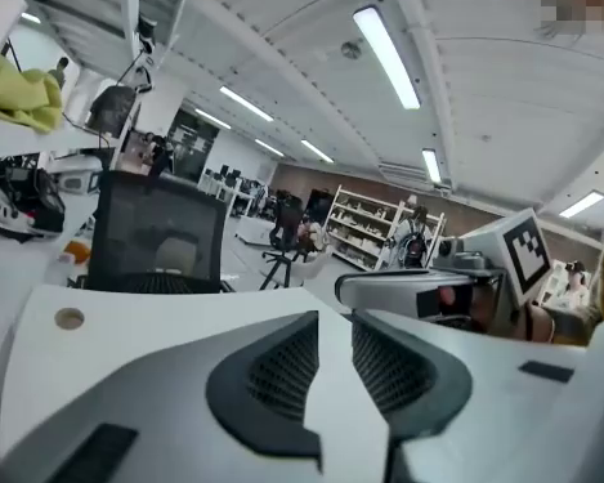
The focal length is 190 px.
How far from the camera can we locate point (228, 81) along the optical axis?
3121 millimetres

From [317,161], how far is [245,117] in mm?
2229

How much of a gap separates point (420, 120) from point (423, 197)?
2.23m

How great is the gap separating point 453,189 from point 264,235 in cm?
413.8

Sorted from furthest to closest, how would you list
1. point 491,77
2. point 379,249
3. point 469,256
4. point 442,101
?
point 379,249, point 442,101, point 491,77, point 469,256

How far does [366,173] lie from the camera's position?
464.1 cm

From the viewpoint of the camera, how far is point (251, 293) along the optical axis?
64.7 cm

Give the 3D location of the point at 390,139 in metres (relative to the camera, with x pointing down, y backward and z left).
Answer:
(-1.906, -3.107, -1.649)

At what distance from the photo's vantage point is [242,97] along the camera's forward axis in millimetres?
2977

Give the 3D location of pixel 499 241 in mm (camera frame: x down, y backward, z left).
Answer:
(5, -104, -146)

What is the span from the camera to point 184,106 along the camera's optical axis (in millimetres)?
3945

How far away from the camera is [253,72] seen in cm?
258.9

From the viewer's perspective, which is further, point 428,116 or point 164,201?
point 428,116

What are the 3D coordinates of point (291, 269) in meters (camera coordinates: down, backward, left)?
(0.232, -1.609, 0.086)

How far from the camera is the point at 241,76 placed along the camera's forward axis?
9.199 ft

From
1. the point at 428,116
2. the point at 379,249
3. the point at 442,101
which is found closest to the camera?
the point at 442,101

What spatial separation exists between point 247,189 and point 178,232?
413.6 cm

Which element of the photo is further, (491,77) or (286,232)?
(286,232)

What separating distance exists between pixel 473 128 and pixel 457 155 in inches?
32.93

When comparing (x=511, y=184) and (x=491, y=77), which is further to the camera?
(x=511, y=184)

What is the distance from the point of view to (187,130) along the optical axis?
426.7 cm

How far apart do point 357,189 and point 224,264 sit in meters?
3.57

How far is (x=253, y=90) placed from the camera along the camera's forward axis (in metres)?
3.20
